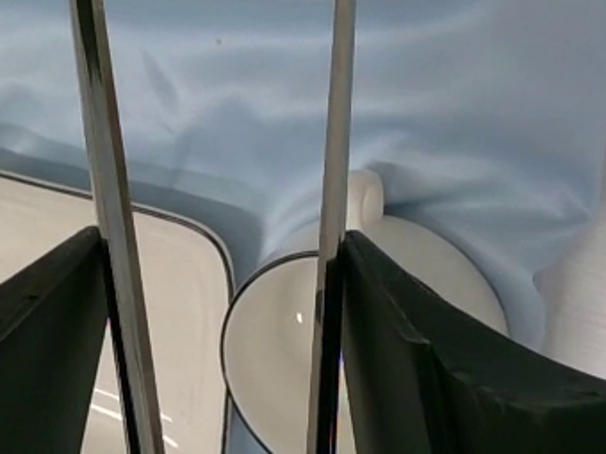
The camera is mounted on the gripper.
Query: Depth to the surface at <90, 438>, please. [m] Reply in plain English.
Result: Looking through the camera, the surface at <90, 438> is about 0.377 m away.
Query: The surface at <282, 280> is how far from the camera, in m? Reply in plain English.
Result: Along the camera's viewing axis, the surface at <282, 280> is 0.267 m out.
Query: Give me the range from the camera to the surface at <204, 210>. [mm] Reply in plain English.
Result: The range from the camera to the surface at <204, 210> is 316 mm.
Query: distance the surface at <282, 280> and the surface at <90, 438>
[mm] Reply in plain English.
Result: The direct distance between the surface at <282, 280> and the surface at <90, 438> works out to 179 mm.
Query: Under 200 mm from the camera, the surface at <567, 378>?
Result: Yes
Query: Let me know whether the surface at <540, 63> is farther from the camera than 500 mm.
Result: No
